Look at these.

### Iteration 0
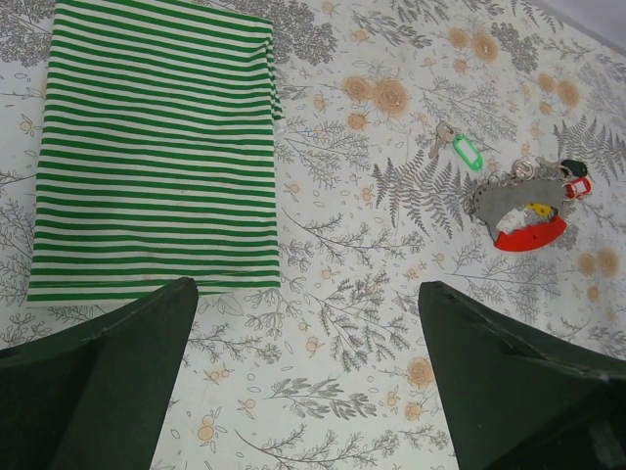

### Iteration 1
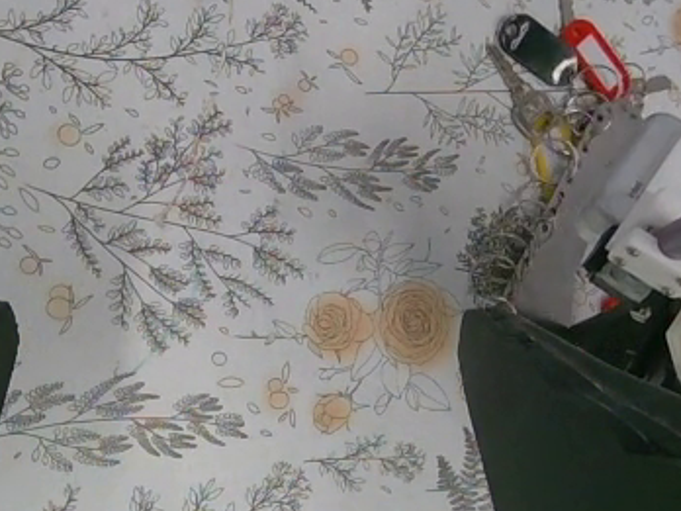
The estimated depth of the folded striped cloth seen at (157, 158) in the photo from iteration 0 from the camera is 329 mm.

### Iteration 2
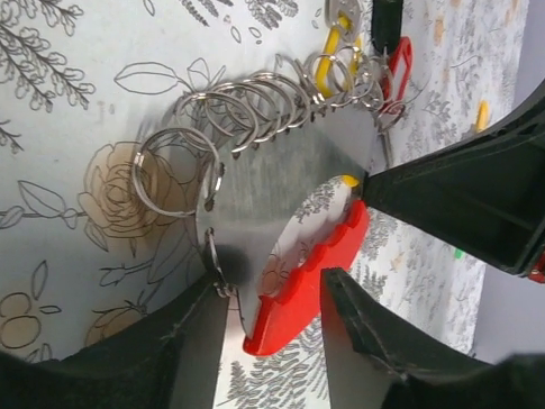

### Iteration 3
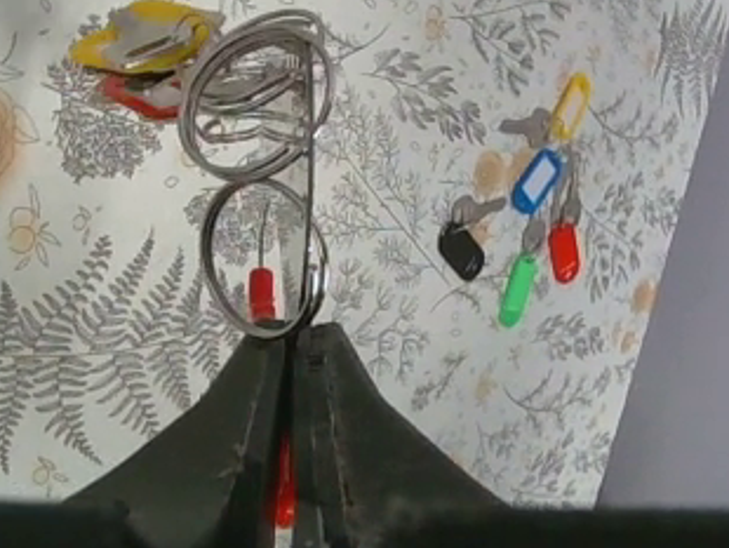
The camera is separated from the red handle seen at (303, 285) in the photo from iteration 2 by 173 mm.
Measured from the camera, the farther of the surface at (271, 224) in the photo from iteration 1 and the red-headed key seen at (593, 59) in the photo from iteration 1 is the red-headed key seen at (593, 59) in the photo from iteration 1.

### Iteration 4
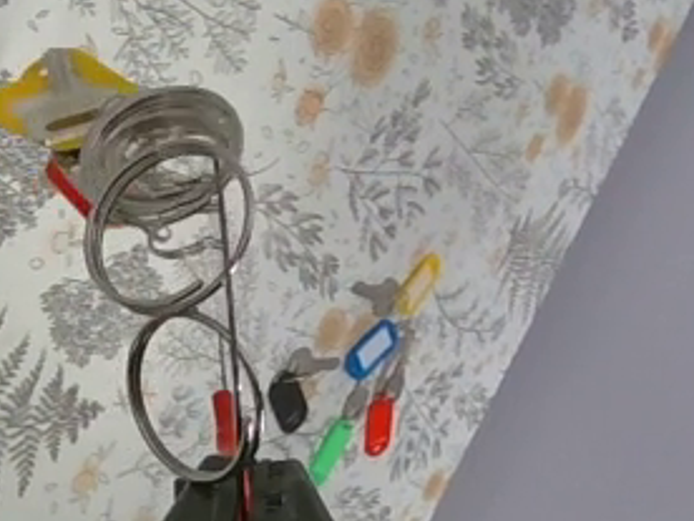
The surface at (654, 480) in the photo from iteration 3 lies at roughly 806 mm from the camera.

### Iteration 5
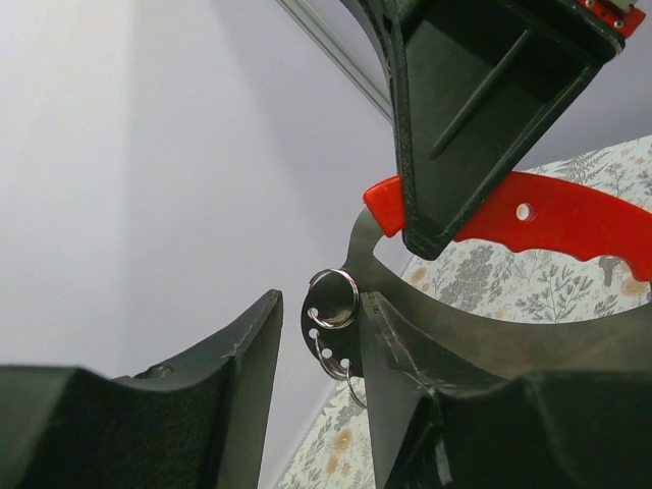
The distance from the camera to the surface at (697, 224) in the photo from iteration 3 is 802 mm.
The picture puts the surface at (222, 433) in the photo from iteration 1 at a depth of 316 mm.
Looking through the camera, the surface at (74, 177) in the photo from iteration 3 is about 343 mm away.
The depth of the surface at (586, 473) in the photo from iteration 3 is 759 mm.
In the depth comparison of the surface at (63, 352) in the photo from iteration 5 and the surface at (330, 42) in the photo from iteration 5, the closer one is the surface at (63, 352) in the photo from iteration 5.
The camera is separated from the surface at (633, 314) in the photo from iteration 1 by 274 mm.
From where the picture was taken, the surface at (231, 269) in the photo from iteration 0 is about 328 mm away.
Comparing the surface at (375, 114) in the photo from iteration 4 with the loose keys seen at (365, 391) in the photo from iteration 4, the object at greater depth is the loose keys seen at (365, 391) in the photo from iteration 4.
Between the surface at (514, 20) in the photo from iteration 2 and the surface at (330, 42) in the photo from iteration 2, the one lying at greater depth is the surface at (514, 20) in the photo from iteration 2.
